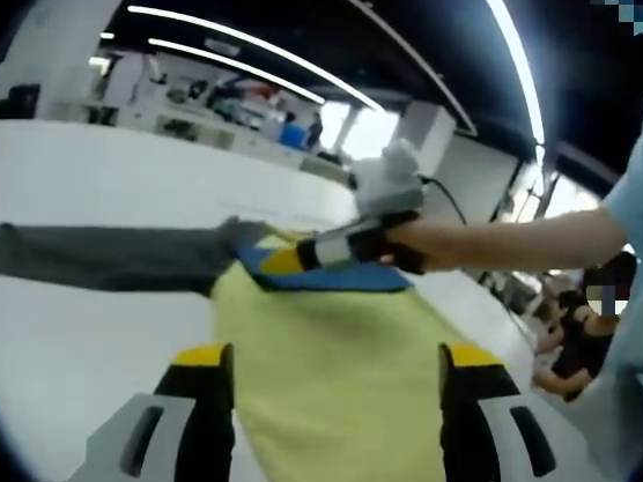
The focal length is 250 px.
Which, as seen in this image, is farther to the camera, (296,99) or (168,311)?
(296,99)

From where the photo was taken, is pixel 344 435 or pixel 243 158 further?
pixel 243 158

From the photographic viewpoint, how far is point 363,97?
193.63 inches

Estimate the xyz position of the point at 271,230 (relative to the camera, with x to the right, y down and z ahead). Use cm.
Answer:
(-8.4, -1.8, 40.8)

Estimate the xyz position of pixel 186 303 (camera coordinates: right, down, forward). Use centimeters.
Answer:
(-12.5, 5.7, 19.8)

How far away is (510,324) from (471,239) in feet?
1.618

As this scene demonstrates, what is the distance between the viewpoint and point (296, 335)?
0.224 m

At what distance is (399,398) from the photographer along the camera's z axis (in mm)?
191

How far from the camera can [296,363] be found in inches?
7.56

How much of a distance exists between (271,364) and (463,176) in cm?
507.0

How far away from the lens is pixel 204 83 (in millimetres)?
4443

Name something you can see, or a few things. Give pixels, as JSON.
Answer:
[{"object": "white bench", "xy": [82, 353]}]

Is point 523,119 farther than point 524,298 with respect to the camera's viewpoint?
Yes

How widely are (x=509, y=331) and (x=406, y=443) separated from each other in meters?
0.489

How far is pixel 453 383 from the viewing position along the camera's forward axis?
2.79 inches

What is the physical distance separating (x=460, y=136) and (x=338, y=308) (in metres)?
5.400

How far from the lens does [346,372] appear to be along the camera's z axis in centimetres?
20.2

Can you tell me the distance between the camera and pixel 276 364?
18.3 centimetres
